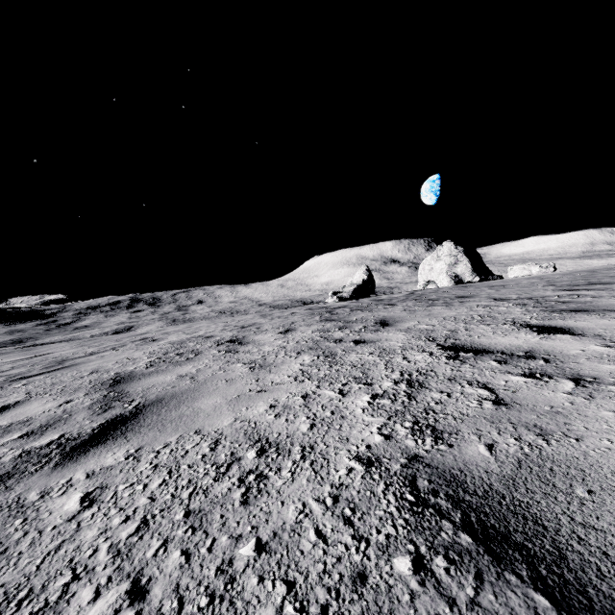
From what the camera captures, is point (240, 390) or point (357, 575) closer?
point (357, 575)

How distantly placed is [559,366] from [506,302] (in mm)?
4072

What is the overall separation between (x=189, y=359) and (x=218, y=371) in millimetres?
1158

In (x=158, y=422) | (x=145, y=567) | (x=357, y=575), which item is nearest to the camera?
(x=357, y=575)

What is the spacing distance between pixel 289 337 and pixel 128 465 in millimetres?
3610

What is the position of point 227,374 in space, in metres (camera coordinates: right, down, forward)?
(-0.91, 0.75, 3.47)

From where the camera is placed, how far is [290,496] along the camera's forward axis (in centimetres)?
129

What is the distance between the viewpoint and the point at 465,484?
1196mm

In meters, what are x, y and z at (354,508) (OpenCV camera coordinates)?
(0.18, 0.76, 1.16)

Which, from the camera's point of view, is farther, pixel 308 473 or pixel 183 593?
pixel 308 473

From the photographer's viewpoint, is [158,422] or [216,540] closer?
[216,540]

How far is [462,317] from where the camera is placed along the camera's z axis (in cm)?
462

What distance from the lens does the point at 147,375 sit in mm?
3953

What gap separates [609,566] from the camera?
0.82 metres

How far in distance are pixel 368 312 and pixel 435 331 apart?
3415mm

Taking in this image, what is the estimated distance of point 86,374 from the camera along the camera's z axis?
4527 millimetres

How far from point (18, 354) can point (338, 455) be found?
1560cm

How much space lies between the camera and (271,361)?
374 centimetres

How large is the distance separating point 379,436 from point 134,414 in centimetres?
207

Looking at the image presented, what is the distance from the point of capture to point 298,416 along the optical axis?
2.06 metres

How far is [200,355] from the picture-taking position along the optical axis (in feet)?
16.0

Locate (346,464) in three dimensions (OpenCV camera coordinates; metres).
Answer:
(0.18, 0.74, 1.45)

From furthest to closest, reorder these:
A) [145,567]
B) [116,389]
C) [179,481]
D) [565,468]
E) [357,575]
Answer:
[116,389], [179,481], [565,468], [145,567], [357,575]
